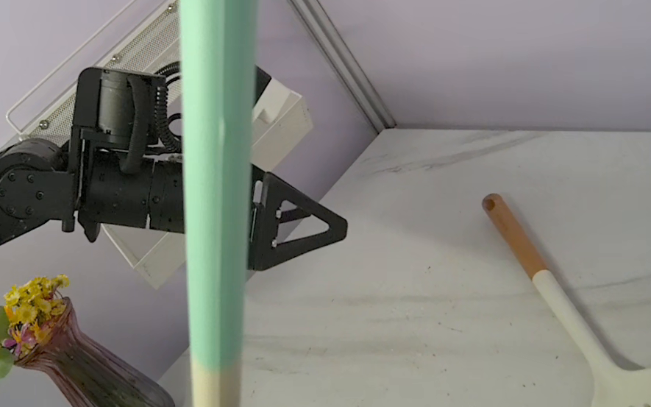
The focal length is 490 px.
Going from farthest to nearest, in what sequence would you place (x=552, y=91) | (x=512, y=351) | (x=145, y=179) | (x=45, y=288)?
1. (x=552, y=91)
2. (x=45, y=288)
3. (x=512, y=351)
4. (x=145, y=179)

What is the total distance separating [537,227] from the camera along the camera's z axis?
0.570 metres

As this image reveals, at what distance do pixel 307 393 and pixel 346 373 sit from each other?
0.162ft

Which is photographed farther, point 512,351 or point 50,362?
point 50,362

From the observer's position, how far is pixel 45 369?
56.1 cm

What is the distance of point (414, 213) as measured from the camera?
2.305ft

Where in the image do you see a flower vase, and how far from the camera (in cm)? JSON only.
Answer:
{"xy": [97, 388], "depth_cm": 59.6}

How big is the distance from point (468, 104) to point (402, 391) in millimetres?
419

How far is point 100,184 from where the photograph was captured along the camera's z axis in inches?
14.29

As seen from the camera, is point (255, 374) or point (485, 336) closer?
point (485, 336)

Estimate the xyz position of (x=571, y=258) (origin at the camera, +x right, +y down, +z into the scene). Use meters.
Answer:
(0.216, 0.045, 0.522)

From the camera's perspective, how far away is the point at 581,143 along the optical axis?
0.623 meters

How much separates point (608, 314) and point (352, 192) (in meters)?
0.419

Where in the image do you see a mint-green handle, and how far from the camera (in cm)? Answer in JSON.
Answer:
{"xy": [220, 46], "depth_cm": 5.3}

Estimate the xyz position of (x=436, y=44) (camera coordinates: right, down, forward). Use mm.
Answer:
(147, -209, 734)

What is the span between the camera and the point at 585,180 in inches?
22.90

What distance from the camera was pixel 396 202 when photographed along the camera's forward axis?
741 millimetres

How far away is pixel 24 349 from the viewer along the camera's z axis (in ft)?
1.741

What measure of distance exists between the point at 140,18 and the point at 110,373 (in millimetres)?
484
